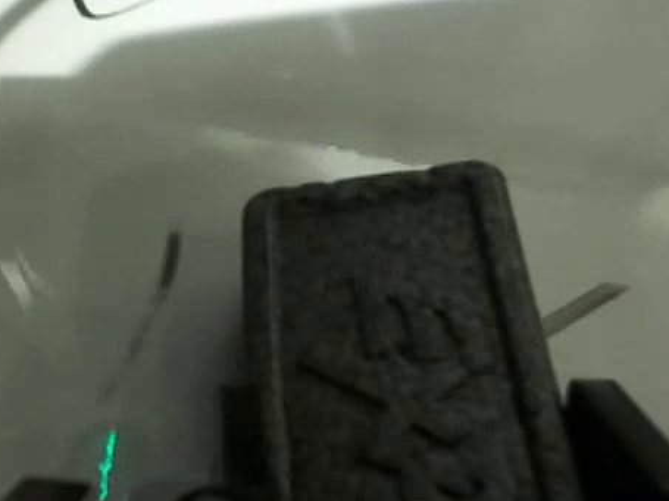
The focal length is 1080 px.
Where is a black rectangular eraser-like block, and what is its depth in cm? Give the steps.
Location: (430, 500)
Opposite edges: (272, 479), (558, 404)
Size in the image = √((558 − 272)² + (479 − 404)²) = 296 px
True size ≈ 4.1 cm
Depth = focal length × true size ÷ size in the image = 1080 × 4.1 ÷ 296 = 15.0 cm
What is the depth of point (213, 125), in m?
0.29
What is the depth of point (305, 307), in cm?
16.1
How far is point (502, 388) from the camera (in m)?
0.15
